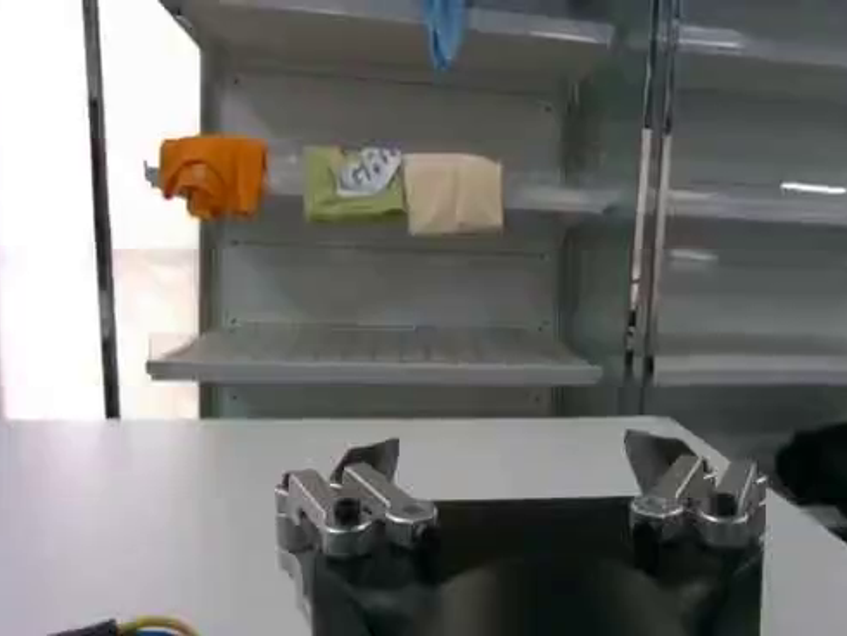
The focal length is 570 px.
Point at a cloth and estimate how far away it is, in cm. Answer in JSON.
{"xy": [210, 165], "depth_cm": 104.5}
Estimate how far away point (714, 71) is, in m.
1.34
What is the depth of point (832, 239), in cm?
166.5
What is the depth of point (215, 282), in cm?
144.2
